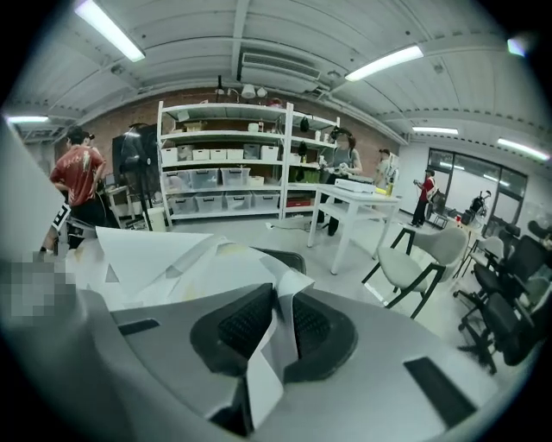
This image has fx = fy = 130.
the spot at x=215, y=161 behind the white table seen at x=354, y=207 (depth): 0.8 m
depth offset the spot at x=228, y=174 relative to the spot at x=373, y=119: -0.6 m
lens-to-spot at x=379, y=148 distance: 3.2 m
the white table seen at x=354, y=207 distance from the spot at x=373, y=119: 3.4 m
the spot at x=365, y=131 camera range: 2.8 m
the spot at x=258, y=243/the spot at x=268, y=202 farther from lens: the spot at x=268, y=202
